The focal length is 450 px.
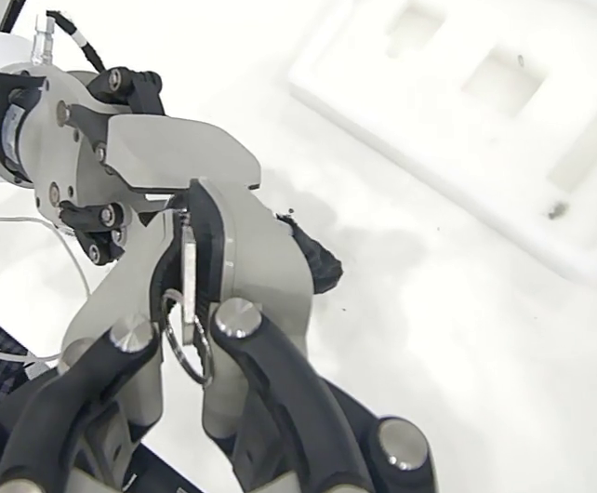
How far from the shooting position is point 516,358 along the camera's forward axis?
42.5 centimetres

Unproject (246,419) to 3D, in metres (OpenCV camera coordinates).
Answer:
(-0.010, 0.033, 0.086)

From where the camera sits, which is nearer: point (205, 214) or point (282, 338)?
point (282, 338)

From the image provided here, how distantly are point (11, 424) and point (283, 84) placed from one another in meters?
0.451

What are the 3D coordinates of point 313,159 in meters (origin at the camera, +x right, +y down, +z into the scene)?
(0.014, -0.089, 0.461)

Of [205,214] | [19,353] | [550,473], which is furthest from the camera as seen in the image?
[19,353]

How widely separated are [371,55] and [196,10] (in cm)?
21.9

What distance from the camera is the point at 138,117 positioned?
0.493 feet

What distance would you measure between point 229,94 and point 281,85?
0.194 ft

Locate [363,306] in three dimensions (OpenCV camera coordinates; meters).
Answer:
(0.058, 0.056, 0.446)

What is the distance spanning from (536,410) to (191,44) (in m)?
0.498

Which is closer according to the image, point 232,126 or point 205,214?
point 205,214

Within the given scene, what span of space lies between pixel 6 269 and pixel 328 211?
1.356 feet

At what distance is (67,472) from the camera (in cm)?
5.9

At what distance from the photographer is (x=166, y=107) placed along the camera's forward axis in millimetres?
490

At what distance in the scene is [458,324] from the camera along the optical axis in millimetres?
433

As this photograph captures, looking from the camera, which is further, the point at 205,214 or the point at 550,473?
the point at 550,473

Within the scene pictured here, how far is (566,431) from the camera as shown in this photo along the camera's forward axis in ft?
1.363

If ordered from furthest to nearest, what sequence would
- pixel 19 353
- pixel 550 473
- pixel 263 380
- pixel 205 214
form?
1. pixel 19 353
2. pixel 550 473
3. pixel 205 214
4. pixel 263 380

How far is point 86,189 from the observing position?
0.178 meters

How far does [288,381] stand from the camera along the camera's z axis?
0.076 metres

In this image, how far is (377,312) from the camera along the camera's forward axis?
44.4 centimetres

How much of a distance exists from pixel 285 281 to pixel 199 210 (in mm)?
32
